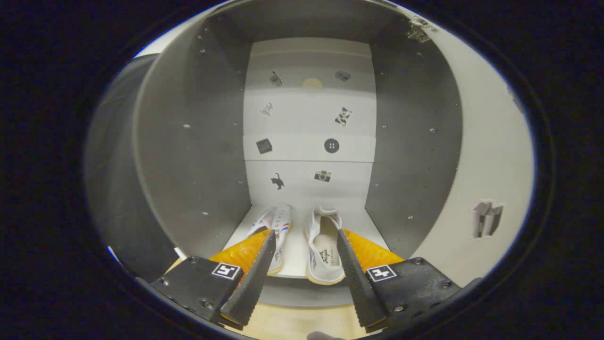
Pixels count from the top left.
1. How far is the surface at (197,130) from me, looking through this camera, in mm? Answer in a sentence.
The surface at (197,130) is at a depth of 188mm.
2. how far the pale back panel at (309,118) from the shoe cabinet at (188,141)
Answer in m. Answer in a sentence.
The shoe cabinet at (188,141) lies at a distance from the pale back panel at (309,118) of about 0.276m.
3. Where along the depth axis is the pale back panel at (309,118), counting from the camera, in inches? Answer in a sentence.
From the viewpoint of this photo, the pale back panel at (309,118) is 13.9in away.
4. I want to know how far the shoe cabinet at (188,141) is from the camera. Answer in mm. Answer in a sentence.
The shoe cabinet at (188,141) sits 171mm from the camera.
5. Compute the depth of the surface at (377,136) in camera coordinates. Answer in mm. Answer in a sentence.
The surface at (377,136) appears at a camera distance of 354mm.
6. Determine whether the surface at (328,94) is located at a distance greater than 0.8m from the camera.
Nope.
